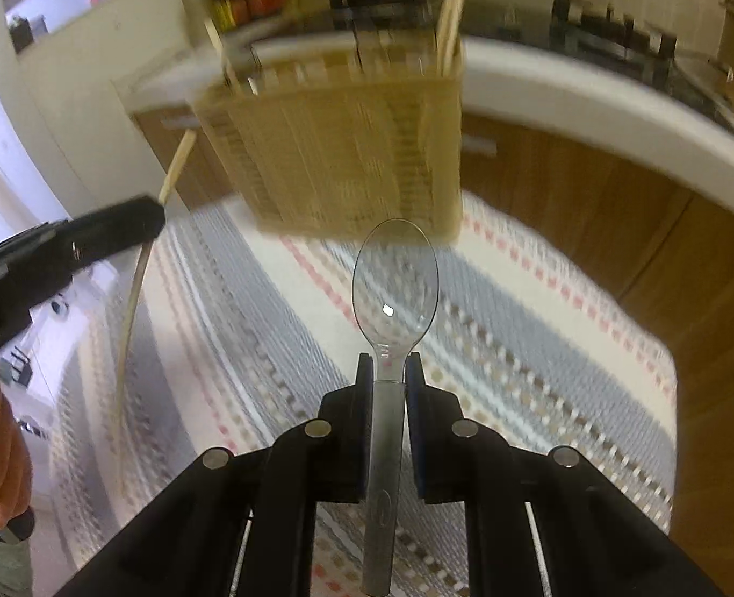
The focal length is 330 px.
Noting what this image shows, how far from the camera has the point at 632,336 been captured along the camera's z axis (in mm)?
183

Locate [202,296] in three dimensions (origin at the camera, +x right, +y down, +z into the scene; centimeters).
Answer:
(-15.2, -0.1, 27.8)

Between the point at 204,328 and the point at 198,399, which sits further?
the point at 204,328

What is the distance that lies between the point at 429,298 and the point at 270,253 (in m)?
0.201

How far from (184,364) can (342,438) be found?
22.0 cm

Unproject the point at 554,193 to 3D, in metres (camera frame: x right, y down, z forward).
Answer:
(0.210, -0.117, 0.314)

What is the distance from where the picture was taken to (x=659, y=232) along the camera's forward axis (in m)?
0.266

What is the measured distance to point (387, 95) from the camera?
151 mm

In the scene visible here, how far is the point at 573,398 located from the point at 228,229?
337mm

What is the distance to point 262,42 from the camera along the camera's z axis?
0.374m

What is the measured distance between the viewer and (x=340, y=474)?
70 millimetres

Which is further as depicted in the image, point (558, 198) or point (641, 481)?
point (558, 198)

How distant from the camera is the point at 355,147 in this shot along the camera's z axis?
19.0cm

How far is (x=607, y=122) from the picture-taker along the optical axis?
0.201m

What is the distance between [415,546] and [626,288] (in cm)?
42.5

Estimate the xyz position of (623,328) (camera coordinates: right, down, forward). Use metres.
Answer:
(0.186, 0.024, 0.187)

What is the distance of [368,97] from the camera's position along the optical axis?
0.155 meters

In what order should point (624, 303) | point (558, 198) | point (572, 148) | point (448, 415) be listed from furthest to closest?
1. point (624, 303)
2. point (558, 198)
3. point (572, 148)
4. point (448, 415)

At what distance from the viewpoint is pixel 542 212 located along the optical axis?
343 mm

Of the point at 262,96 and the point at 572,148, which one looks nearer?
the point at 262,96

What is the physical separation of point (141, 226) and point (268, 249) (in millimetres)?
186

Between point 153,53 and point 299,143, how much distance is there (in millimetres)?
721

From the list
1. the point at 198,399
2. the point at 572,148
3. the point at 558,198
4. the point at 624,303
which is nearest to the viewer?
the point at 198,399
